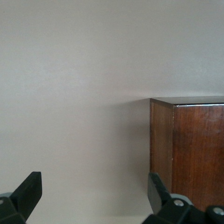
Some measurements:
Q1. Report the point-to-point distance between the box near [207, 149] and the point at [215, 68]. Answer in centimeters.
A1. 31.0

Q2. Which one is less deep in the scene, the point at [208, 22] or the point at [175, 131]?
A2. point at [175, 131]

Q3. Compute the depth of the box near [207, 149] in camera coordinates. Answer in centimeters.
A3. 37.4

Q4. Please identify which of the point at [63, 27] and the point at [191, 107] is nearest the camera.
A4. point at [191, 107]

